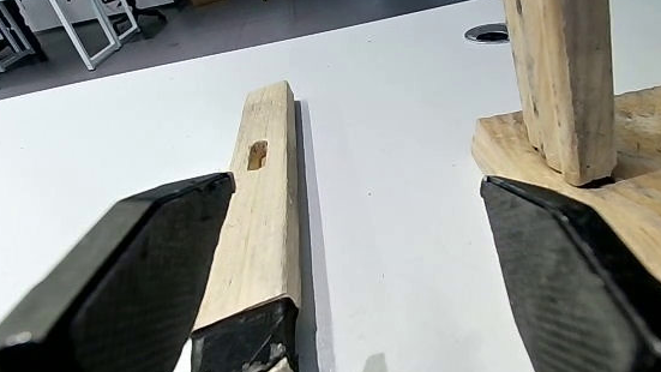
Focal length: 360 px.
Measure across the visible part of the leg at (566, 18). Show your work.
True size ~ 3.4 cm
Endpoints: (508, 24), (609, 15)
Size in the image = sqrt((609 - 508)**2 + (24 - 15)**2) = 101 px
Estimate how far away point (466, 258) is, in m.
0.160
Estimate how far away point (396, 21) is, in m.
0.445
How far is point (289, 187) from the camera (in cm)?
18.9
